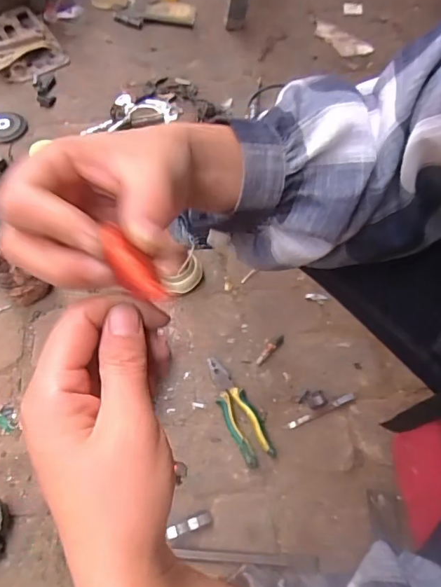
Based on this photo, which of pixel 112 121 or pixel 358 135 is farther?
pixel 112 121

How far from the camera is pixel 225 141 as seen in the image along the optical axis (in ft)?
1.00

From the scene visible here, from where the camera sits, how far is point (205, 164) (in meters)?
0.30

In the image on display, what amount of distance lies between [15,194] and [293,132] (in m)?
0.20

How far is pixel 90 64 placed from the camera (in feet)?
3.61

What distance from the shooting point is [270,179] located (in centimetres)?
32.3

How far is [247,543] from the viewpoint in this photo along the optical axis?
694mm

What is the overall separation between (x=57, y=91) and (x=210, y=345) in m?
0.69

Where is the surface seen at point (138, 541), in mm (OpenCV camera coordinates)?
(-33, 101, 188)

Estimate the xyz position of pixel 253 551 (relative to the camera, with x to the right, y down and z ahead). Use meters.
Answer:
(0.051, 0.386, 0.686)

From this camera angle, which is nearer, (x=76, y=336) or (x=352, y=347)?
(x=76, y=336)

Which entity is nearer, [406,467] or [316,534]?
[406,467]

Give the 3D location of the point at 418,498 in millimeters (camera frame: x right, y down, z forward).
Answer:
(267, 276, 615)

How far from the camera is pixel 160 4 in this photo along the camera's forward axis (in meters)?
1.12

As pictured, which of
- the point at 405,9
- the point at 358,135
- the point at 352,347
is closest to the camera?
the point at 358,135

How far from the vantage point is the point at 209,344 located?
0.83m

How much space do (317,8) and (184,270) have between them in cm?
84.3

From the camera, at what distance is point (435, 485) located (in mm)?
570

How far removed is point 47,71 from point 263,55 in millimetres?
505

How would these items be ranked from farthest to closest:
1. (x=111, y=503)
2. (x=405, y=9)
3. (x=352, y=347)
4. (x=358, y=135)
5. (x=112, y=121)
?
(x=405, y=9) > (x=112, y=121) > (x=352, y=347) > (x=358, y=135) > (x=111, y=503)

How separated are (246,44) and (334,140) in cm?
94.4

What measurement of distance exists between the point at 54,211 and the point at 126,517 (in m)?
0.13

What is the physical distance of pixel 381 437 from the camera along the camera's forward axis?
2.453ft
